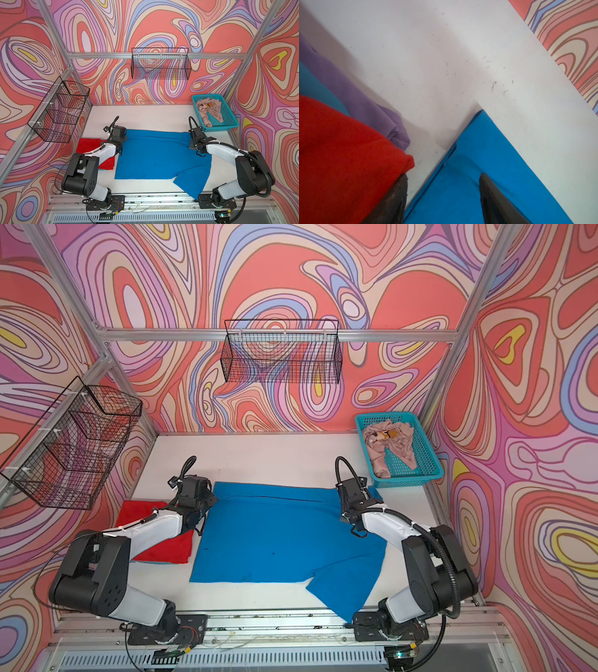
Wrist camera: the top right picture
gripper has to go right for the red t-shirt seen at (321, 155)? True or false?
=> false
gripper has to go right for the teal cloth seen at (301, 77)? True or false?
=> false
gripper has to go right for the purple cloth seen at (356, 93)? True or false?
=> false
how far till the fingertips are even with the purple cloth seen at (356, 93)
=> The purple cloth seen at (356, 93) is 5.7 cm ahead.
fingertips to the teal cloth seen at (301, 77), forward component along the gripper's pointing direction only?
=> 2.9 cm in the pointing direction.
